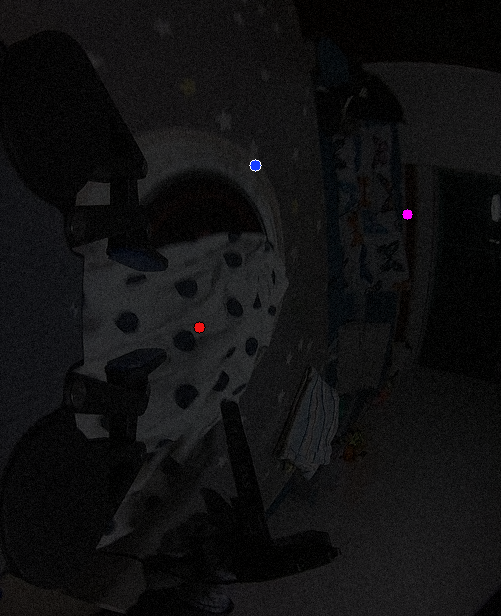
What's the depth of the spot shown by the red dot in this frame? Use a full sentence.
The range from the camera to the spot shown by the red dot is 9.6 in.
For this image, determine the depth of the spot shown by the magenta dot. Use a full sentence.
The camera is separated from the spot shown by the magenta dot by 72.0 in.
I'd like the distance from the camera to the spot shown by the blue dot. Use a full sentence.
The range from the camera to the spot shown by the blue dot is 12.5 in.
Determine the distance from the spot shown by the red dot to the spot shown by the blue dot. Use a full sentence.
The distance of the spot shown by the red dot from the spot shown by the blue dot is about 8.4 in.
